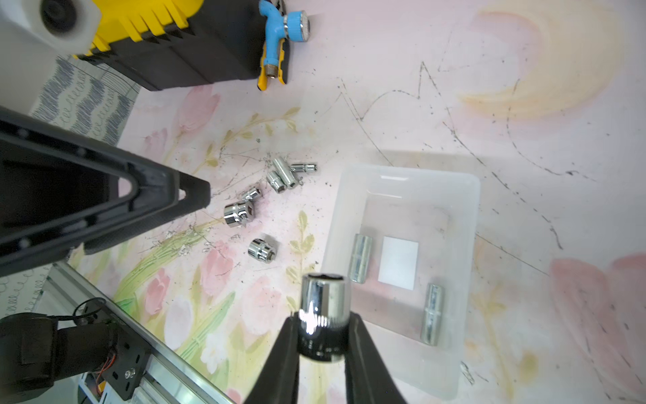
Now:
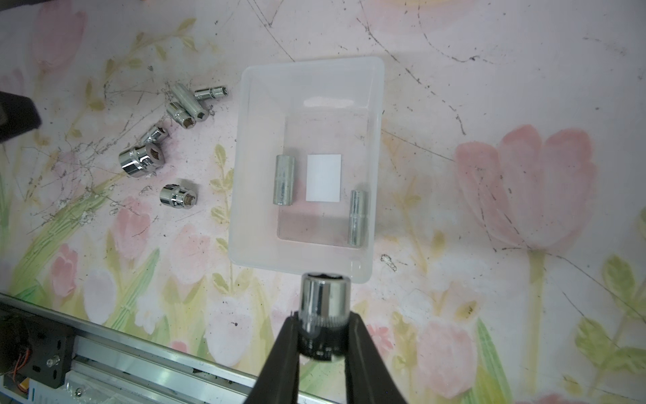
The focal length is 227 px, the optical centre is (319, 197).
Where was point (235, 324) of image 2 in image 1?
hidden
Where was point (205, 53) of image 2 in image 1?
[303, 135]
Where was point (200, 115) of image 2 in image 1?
[292, 184]
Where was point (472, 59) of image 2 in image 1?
[570, 173]
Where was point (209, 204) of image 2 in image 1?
[285, 262]
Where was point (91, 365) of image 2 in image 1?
[155, 386]
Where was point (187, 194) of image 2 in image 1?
[270, 250]
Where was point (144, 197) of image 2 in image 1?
[232, 243]
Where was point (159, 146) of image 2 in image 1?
[253, 203]
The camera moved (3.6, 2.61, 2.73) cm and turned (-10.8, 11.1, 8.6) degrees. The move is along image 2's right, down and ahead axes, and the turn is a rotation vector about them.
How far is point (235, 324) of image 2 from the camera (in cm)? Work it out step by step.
In image 1: hidden, so can't triangulate
Depth by eye ≈ 25.2 cm
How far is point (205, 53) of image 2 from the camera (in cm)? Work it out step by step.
In image 1: (303, 135)
Lens distortion: small, but non-square pixels can throw off triangulation
Depth by eye ≈ 27.6 cm
